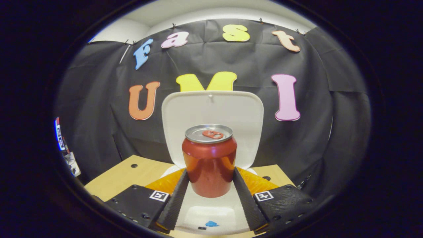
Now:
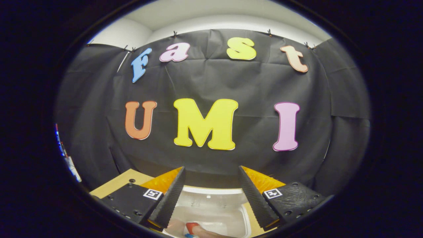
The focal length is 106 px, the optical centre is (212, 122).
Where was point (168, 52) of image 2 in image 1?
[169, 40]
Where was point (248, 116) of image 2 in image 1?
[247, 86]
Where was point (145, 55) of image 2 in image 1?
[147, 45]
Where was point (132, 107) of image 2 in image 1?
[136, 90]
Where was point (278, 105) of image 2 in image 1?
[274, 76]
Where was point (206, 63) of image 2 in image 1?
[205, 45]
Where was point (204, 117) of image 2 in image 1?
[205, 88]
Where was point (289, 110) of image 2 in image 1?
[286, 81]
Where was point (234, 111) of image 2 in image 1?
[233, 81]
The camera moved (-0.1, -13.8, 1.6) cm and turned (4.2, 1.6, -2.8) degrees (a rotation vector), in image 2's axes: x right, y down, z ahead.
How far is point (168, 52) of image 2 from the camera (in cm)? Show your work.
Match in image 1: (169, 40)
Lens distortion: too large to triangulate
Depth by eye ≈ 56.9 cm
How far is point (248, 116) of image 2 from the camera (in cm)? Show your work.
Match in image 1: (247, 86)
Lens distortion: too large to triangulate
Depth by eye ≈ 53.7 cm
